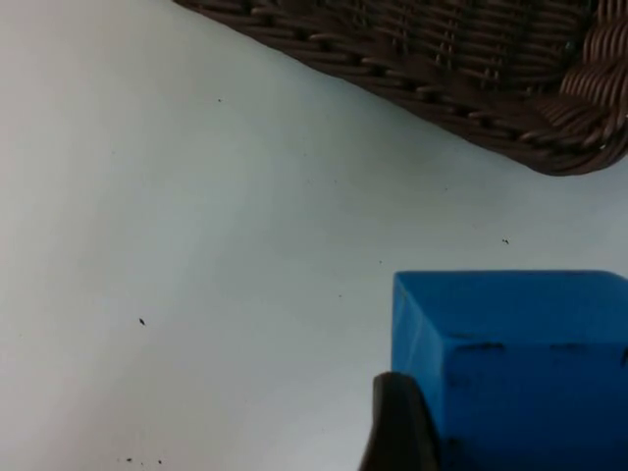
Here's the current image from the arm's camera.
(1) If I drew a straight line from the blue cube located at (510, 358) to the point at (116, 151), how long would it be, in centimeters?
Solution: Best guess: 25.2cm.
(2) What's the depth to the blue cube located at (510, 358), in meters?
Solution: About 0.102m.
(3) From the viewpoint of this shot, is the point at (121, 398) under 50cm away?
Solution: Yes
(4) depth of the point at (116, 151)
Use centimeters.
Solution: Somewhere near 30.5cm.
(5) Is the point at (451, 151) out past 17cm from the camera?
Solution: Yes
